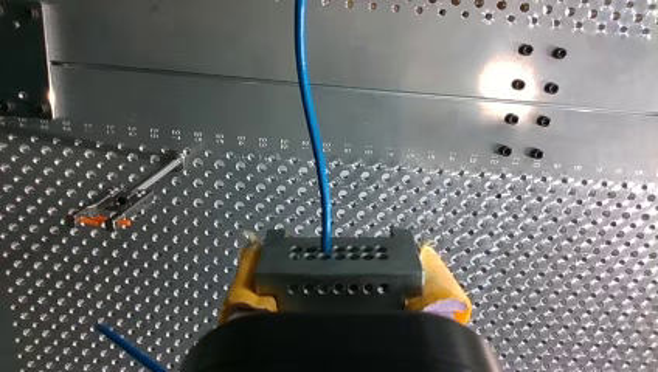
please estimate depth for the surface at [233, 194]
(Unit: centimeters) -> approximately 45 centimetres
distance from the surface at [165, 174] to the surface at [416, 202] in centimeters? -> approximately 23 centimetres
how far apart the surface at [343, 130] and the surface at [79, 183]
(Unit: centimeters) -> approximately 26 centimetres
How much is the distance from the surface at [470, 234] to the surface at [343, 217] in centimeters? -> approximately 13 centimetres
